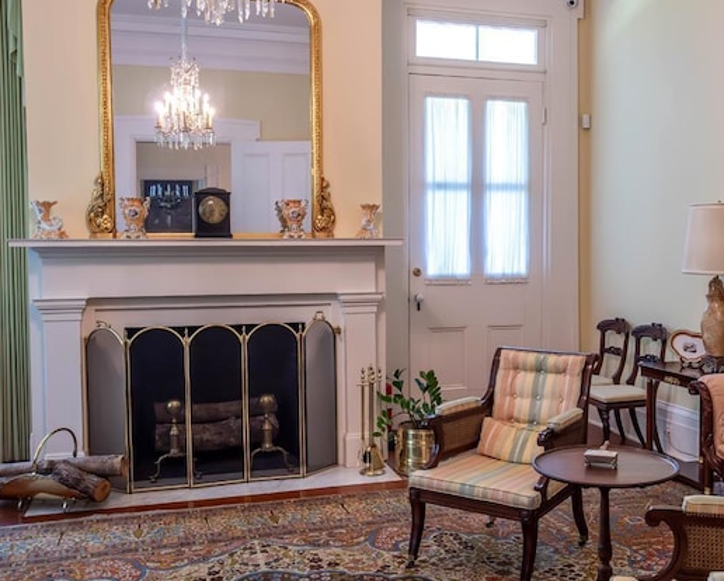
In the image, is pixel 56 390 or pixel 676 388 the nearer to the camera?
pixel 56 390

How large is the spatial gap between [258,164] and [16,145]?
1.57 m

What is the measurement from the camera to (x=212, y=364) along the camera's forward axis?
413 cm

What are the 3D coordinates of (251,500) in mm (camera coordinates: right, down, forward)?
(-589, 1121, 3764)

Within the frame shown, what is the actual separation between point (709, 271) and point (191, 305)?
2812 millimetres

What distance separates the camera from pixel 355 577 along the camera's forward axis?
112 inches

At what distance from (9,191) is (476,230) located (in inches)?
124

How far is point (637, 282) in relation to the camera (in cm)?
489

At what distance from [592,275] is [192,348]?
3.05 m

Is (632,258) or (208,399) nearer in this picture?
(208,399)

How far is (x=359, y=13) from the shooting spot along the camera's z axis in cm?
425

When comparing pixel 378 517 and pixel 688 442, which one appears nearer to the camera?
pixel 378 517

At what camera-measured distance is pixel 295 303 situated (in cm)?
423

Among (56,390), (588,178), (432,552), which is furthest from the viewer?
(588,178)

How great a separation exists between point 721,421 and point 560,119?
274 cm

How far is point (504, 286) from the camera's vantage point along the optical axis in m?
5.26

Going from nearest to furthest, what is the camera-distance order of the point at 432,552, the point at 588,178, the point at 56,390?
1. the point at 432,552
2. the point at 56,390
3. the point at 588,178

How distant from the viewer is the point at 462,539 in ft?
10.6

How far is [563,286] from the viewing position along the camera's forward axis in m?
5.40

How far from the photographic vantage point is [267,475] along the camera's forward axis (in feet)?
13.6

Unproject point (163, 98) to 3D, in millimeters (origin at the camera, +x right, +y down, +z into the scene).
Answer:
(-1117, -1078, 3940)

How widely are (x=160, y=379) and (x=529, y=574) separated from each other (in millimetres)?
2316

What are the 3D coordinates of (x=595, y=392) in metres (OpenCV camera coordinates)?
(1.45, 0.63, 4.48)
